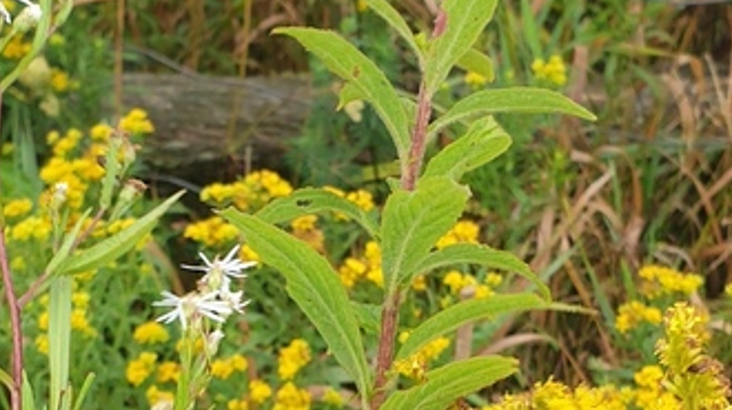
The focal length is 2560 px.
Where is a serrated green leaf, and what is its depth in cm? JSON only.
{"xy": [309, 291], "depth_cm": 86.8}
